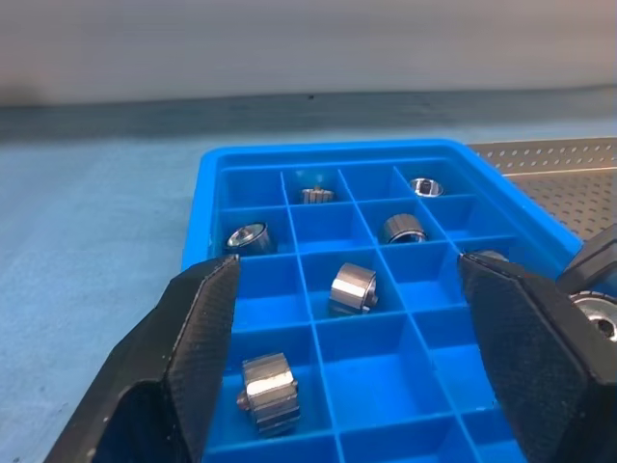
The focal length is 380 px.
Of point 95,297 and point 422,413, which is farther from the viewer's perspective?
point 95,297

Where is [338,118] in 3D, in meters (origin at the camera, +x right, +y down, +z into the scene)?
(0.041, -0.165, 0.550)

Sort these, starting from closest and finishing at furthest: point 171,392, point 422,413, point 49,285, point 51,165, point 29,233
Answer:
point 171,392, point 422,413, point 49,285, point 29,233, point 51,165

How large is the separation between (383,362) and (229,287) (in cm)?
14.5

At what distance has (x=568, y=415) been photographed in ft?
0.202

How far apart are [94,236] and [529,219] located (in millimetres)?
333

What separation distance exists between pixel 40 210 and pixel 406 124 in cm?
45.0

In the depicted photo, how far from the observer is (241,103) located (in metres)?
0.590

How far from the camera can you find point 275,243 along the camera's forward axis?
281 mm

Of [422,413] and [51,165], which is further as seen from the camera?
[51,165]

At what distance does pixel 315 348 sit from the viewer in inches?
7.28

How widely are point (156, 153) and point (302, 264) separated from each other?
29.3 centimetres

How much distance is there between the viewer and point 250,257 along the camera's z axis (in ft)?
0.787

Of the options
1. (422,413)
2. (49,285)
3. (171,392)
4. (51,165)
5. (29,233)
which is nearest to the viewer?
(171,392)

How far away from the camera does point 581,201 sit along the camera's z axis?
1.207 ft

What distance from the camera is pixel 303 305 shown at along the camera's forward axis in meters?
0.220

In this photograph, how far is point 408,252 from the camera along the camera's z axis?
25.3cm

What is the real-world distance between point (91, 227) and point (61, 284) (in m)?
0.072

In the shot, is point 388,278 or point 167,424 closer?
point 167,424

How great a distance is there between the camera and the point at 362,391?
199 mm

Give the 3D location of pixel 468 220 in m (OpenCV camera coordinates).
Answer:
(0.130, -0.010, 0.312)

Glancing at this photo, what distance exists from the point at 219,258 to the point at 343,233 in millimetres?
210

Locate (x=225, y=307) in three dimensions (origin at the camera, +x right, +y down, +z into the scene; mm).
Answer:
(-20, 18, 90)
